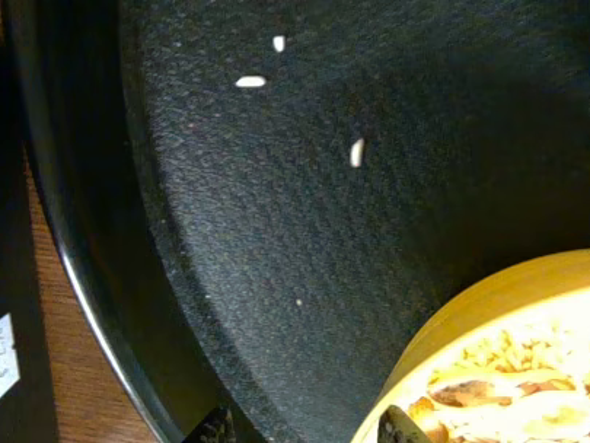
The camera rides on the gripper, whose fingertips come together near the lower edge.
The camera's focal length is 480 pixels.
Q: The gripper needs to line up with the yellow bowl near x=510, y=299; what side-to-side move does that take, in mm?
A: 42 millimeters right
Q: For alignment with the black tray near x=265, y=261, would you move the gripper left or right?
A: left
Q: how much further forward from fingertips to the yellow bowl
Use mm.
A: 12 millimeters
Q: What is the remaining forward travel for the fingers to reach the black tray near x=265, y=261, in mm?
A: 46 millimeters
